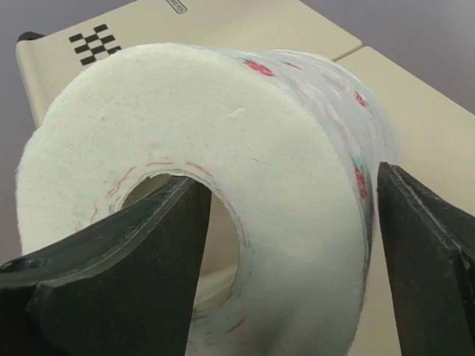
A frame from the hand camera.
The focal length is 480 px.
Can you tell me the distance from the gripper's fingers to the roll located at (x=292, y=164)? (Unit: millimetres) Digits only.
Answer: 36
